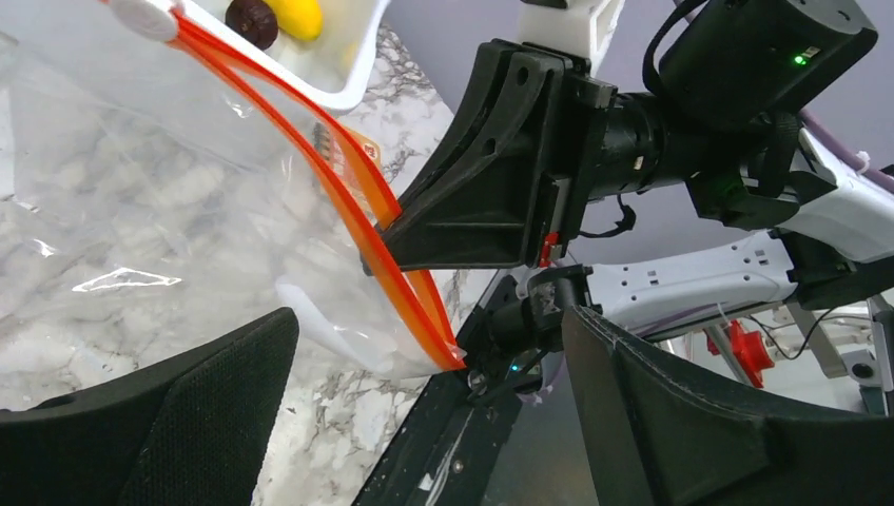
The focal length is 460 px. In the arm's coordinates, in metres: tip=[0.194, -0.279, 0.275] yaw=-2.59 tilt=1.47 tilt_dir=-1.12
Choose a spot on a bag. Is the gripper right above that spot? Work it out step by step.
Bag: pixel (188, 224)
Going straight down, the gripper lands at: (172, 435)
Offset right in the picture ≈ -0.035 m, ignoring height (the point only appears right of the landing spot because of the viewpoint)
Offset up in the picture ≈ 0.161 m
Picture right, in the arm's axes = (cos(yaw), sin(yaw)) = (cos(-2.59), sin(-2.59)) = (-0.852, -0.524)
Picture up, in the arm's axes = (-sin(yaw), cos(yaw)) = (0.524, -0.852)
Move = offset right × picture right + offset up × picture up = -0.035 × (-0.852, -0.524) + 0.161 × (0.524, -0.852) = (0.114, -0.119) m
Target = tip + move = (0.194, -0.279) + (0.114, -0.119) = (0.308, -0.398) m
Distance to move = √(0.114² + (-0.119)²) = 0.165 m
Lined up (within 0.02 m)? 0.165 ≥ 0.02, so no
